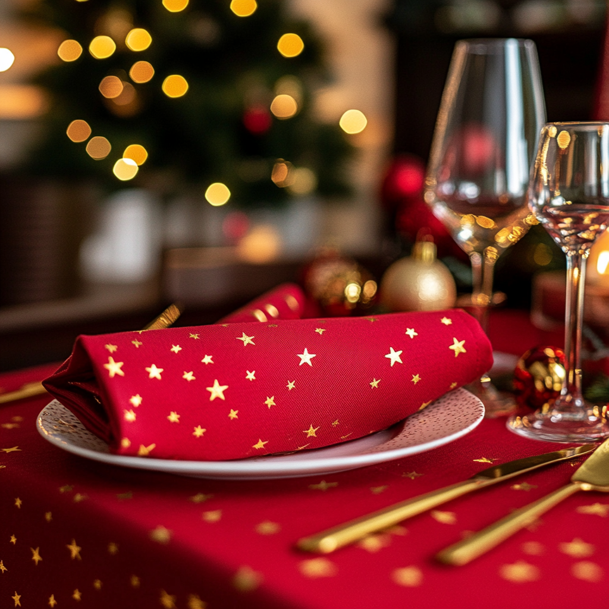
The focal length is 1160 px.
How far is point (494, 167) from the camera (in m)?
0.698
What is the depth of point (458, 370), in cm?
58.6
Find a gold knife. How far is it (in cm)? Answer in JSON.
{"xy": [430, 500], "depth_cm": 48.2}
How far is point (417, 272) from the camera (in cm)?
87.3
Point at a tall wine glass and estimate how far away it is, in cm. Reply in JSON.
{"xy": [485, 163], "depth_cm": 69.9}
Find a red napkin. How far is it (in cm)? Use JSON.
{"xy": [266, 382], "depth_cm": 53.0}
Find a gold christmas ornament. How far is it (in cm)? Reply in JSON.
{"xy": [418, 282], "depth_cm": 86.8}
